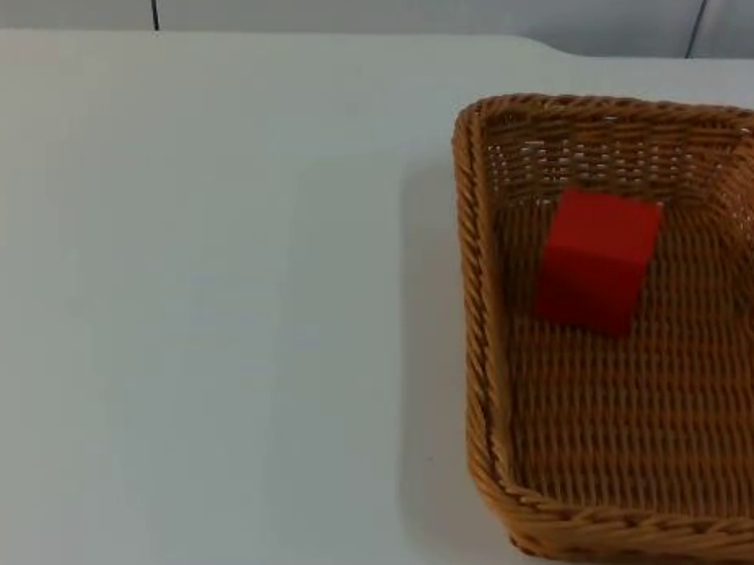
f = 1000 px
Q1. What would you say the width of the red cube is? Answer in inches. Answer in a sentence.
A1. It's about 1.9in across.

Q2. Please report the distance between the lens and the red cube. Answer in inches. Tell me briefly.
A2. Roughly 19.1in from the viewpoint.

